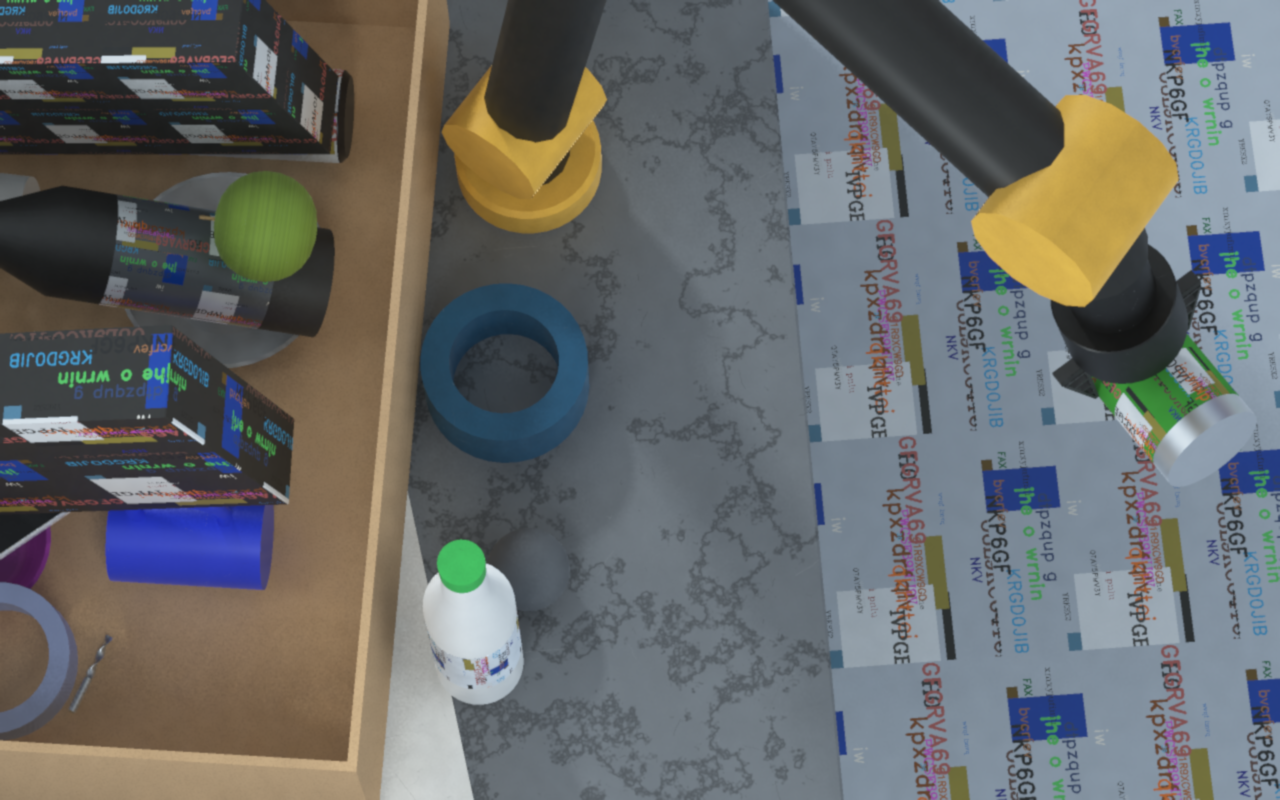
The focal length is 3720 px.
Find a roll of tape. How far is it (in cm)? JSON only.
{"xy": [483, 323], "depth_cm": 259.0}
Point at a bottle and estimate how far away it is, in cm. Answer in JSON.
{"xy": [472, 626], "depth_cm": 237.8}
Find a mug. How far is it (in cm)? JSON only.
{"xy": [192, 546], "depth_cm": 249.9}
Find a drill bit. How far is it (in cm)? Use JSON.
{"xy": [88, 677], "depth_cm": 252.8}
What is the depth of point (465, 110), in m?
2.546
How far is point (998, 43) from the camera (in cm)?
355.0
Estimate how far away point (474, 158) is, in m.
2.575
